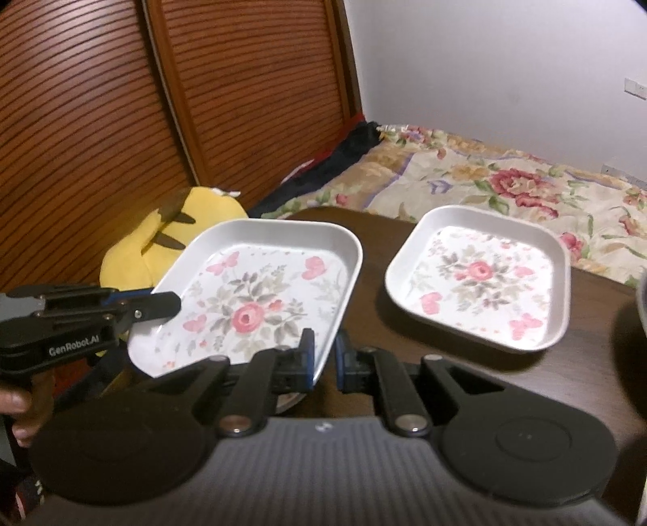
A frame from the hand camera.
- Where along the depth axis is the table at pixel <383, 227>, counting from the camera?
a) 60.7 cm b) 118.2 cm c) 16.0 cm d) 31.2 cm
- d) 31.2 cm
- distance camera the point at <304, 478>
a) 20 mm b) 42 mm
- b) 42 mm
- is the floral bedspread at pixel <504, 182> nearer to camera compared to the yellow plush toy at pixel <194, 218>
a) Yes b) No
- b) No
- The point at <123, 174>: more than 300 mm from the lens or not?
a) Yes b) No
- a) Yes
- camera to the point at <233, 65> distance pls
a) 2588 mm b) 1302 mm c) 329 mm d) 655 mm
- d) 655 mm
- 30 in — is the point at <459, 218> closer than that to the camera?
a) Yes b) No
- a) Yes
